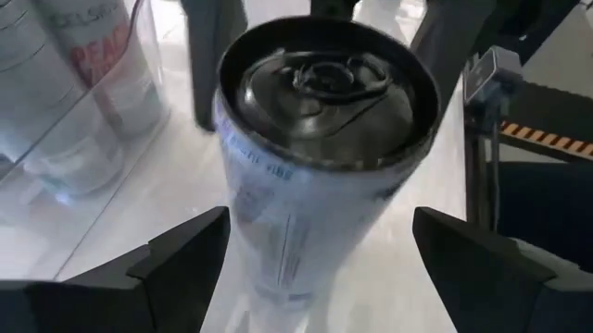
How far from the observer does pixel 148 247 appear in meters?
0.072

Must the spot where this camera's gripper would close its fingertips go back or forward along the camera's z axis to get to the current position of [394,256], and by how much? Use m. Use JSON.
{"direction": "forward", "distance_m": 0.111}

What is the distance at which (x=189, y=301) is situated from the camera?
0.076 m

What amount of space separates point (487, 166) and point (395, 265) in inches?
5.32

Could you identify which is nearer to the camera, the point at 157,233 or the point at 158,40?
the point at 157,233

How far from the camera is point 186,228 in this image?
8.4 cm

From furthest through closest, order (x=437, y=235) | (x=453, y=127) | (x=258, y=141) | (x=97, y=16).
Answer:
(x=453, y=127) → (x=97, y=16) → (x=437, y=235) → (x=258, y=141)

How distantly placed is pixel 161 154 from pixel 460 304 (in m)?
0.235

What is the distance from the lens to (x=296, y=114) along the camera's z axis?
0.077m

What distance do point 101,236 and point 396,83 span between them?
0.217 meters

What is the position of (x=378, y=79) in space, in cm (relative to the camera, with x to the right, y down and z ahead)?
(2.3, -2.6, 8.7)

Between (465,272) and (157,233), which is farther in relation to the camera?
(157,233)

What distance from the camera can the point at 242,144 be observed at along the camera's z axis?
0.234 ft

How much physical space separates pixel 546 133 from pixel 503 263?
1.783m

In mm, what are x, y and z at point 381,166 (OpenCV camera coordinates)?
(19, 0, 68)

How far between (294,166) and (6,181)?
267mm

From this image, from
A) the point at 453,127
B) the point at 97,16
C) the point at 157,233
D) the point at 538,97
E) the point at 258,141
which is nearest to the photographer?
the point at 258,141

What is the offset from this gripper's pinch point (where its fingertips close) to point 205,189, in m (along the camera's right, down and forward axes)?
(-0.083, -0.003, 0.126)

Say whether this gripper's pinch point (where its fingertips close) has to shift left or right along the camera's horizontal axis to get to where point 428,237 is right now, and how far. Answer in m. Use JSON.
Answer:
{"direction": "right", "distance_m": 0.032}

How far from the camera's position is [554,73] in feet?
5.007

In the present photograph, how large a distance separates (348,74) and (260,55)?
0.026m

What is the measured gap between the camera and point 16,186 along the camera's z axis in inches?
8.69

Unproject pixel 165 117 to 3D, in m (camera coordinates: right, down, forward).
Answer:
(-0.120, -0.046, 0.269)

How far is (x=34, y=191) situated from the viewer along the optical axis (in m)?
0.220

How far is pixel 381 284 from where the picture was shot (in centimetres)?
20.9

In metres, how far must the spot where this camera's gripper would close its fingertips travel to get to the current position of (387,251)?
0.133

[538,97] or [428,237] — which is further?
[538,97]
